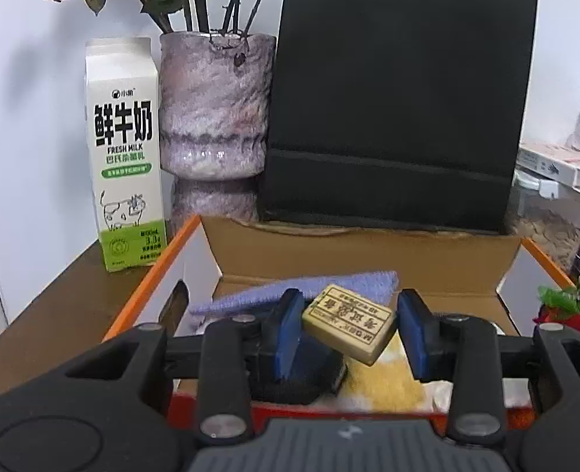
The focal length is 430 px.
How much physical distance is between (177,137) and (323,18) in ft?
0.611

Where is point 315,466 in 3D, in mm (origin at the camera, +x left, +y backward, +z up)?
(-3, -54, -32)

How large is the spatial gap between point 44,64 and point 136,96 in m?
0.291

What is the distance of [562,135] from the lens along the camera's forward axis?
484 mm

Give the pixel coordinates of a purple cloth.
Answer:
[334, 280]

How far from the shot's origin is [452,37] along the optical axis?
361 mm

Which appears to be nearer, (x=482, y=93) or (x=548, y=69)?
(x=482, y=93)

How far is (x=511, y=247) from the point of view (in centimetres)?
39.5

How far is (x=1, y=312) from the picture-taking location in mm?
735

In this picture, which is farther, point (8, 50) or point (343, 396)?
point (8, 50)

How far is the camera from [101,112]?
0.372 metres

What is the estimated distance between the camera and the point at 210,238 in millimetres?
419

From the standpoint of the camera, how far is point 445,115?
39.1 centimetres

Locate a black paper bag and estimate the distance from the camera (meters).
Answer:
[401, 108], 0.398 meters

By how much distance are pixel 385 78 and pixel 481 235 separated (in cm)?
17.9

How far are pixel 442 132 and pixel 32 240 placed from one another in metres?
0.664

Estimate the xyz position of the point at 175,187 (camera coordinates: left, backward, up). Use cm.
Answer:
(13.1, -47.8, 5.2)

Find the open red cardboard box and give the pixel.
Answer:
(154, 297)

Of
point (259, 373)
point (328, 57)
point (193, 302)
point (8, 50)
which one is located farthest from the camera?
point (8, 50)

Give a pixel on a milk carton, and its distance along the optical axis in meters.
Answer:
(125, 155), 0.400 meters

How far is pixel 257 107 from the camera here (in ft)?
1.402
